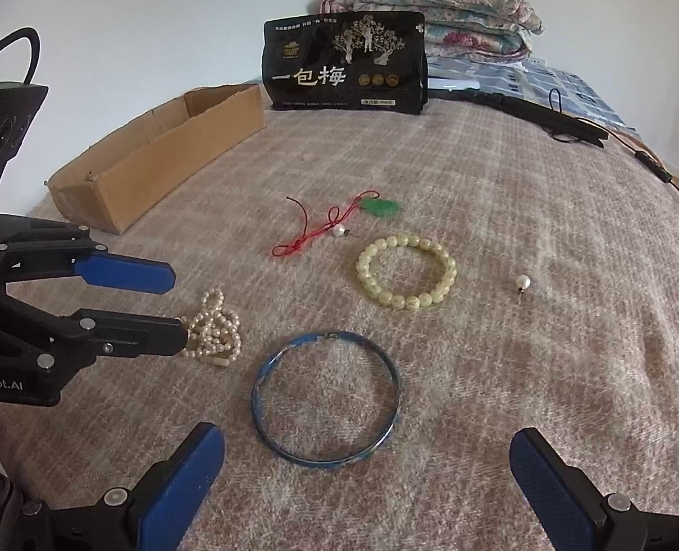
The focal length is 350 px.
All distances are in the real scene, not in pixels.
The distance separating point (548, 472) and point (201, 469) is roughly 98 mm.
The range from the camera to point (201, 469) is 84 mm.
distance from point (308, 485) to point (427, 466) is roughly 51 mm
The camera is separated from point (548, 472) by 68 mm.
